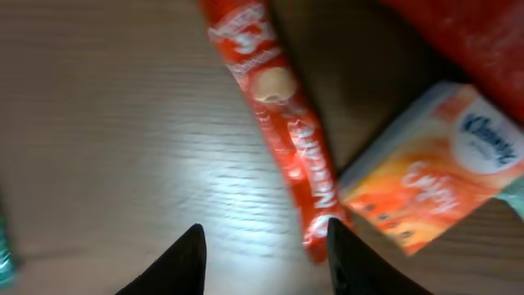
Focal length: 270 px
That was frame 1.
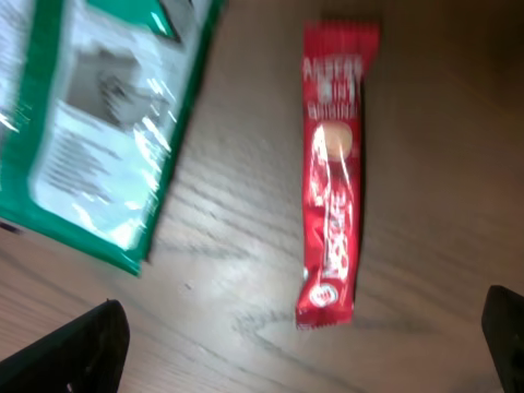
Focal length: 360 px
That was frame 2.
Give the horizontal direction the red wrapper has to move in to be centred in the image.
left

